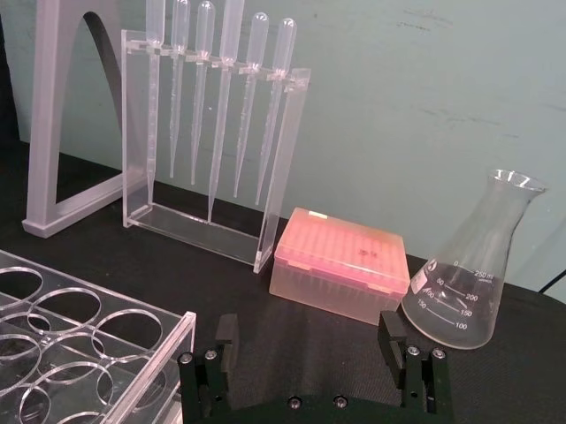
Prompt: If I'm looking through this camera, how far away is the surface at (325, 29)?
Response: 615 millimetres

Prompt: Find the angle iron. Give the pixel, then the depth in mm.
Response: no angle iron in this image

Prompt: Estimate, in the real 3D scene, the distance from the surface at (302, 250) to the surface at (214, 212).
Response: 169 millimetres

Prompt: Depth to the conical flask, please.
Response: 287 millimetres

Prompt: Where in the image can you see a pink tip box?
Response: (340, 265)

